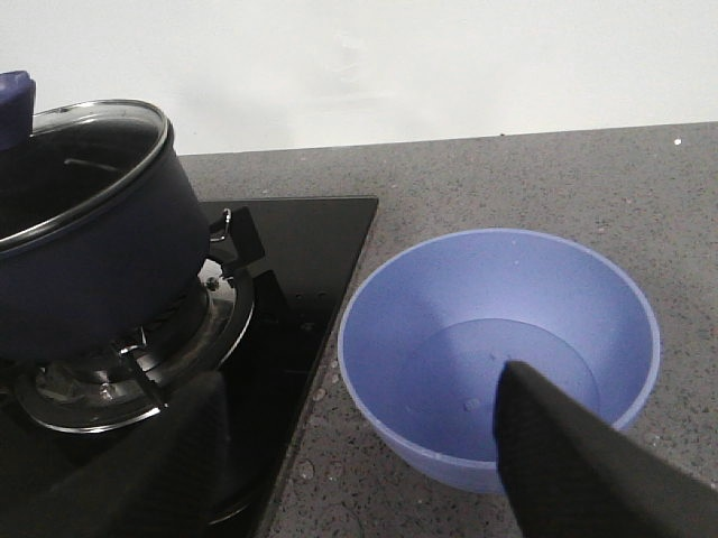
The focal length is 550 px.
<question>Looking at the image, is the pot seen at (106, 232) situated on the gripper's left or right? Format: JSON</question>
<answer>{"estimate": "left"}</answer>
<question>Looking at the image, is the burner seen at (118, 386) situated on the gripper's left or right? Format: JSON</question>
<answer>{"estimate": "left"}</answer>
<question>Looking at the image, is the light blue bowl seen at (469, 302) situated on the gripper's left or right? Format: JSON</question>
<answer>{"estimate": "right"}</answer>
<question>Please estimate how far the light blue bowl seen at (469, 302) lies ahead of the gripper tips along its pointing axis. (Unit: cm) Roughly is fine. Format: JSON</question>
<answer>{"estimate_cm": 21}</answer>
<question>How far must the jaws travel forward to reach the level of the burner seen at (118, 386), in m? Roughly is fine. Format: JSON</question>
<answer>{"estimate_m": 0.21}</answer>
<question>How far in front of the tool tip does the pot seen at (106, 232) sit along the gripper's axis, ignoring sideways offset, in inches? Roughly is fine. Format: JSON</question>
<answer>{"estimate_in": 7}</answer>
